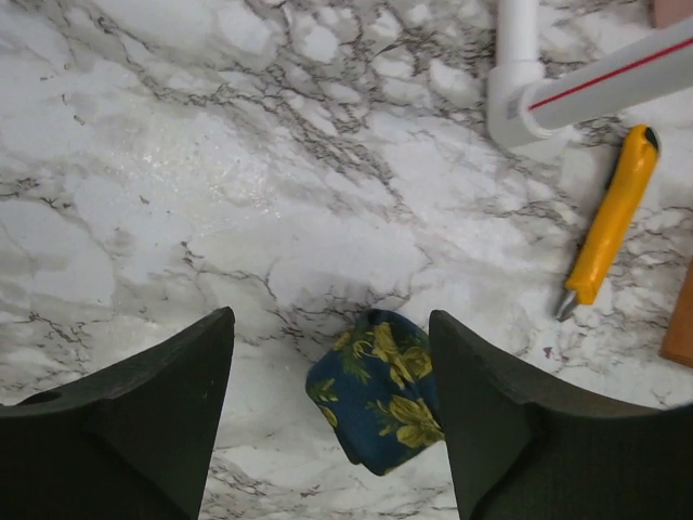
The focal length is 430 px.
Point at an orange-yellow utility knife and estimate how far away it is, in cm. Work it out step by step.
Location: (639, 157)
Edges: (575, 308), (650, 129)
Apparent span = sqrt((650 - 575)^2 + (308 - 129)^2) = 194 px
Actual span ≈ 13.1 cm
Depth = focal length * actual span / apparent span = 430 * 13.1 / 194 = 29.0 cm
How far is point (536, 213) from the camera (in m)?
0.30
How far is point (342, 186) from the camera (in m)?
0.27
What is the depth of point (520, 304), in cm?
30.6
